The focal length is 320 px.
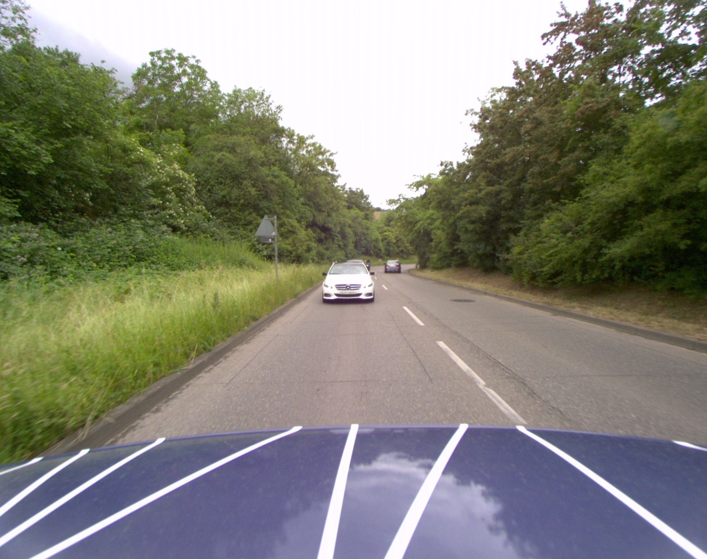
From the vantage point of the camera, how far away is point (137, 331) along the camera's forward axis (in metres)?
4.54

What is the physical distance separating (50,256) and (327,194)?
3155 centimetres

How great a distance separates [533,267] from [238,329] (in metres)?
9.89

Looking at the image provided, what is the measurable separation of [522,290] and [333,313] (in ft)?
26.8

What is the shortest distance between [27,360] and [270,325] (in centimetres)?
478

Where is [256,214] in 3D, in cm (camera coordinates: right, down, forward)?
(-717, -479, 2358)

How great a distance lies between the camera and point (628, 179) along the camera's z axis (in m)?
8.07

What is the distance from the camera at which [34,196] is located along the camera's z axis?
448 inches

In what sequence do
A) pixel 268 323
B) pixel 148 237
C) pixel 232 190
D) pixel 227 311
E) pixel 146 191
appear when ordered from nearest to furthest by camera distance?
pixel 227 311
pixel 268 323
pixel 148 237
pixel 146 191
pixel 232 190

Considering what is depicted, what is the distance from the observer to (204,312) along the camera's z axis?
5584mm

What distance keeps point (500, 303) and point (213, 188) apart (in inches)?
811

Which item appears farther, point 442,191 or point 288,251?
point 288,251

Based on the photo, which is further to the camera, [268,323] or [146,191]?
[146,191]

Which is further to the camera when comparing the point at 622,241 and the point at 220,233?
the point at 220,233

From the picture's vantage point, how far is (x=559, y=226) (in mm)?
9830

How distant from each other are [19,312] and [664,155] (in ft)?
38.0

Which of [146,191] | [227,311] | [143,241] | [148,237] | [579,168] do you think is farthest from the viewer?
[146,191]

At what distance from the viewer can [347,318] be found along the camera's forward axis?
913 cm

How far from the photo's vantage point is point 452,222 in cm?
1991

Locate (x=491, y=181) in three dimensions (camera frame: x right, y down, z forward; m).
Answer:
(6.68, -4.78, 15.44)

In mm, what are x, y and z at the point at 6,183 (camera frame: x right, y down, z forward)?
(-11298, -3141, 10433)

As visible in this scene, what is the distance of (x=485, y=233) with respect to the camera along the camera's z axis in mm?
17177

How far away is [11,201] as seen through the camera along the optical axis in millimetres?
11572
